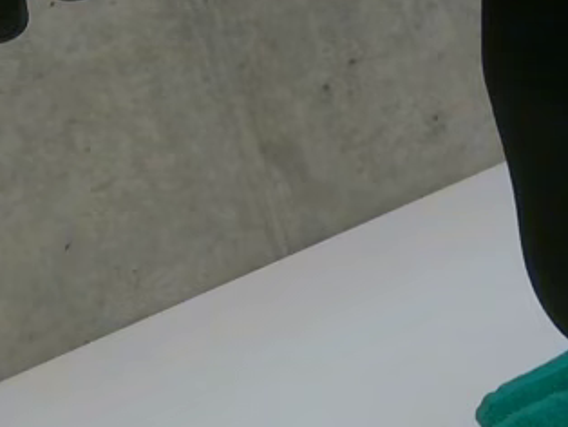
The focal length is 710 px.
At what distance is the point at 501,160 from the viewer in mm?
852

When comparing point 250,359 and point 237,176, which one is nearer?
point 250,359

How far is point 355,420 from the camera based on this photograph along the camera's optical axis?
42.1cm

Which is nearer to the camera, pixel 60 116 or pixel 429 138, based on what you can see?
pixel 60 116

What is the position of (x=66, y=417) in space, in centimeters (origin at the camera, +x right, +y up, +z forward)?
(-17.4, -16.3, 54.5)

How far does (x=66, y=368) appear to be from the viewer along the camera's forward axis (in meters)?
0.650

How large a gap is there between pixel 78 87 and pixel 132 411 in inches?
12.48

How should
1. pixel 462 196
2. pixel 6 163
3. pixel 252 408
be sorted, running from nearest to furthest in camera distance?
pixel 252 408 < pixel 6 163 < pixel 462 196

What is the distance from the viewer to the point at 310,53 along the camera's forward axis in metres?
0.746

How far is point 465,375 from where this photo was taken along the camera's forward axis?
1.424ft

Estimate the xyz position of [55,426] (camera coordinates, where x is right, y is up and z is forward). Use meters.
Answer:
(-0.179, -0.167, 0.534)

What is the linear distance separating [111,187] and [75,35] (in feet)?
0.484

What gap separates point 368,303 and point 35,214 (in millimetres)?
327

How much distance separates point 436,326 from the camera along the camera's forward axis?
503 millimetres

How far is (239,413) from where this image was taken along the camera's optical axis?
469mm

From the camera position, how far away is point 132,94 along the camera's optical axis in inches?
27.00

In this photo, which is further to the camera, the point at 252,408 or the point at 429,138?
the point at 429,138

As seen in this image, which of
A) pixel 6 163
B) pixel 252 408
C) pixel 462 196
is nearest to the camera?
pixel 252 408

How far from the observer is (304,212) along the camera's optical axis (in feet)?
2.528

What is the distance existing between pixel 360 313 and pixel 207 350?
0.431 feet

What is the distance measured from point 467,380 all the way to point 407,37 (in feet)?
1.505

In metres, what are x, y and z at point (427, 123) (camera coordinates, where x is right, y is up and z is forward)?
(0.156, 0.098, 0.809)

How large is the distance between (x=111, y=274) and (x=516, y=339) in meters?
0.403
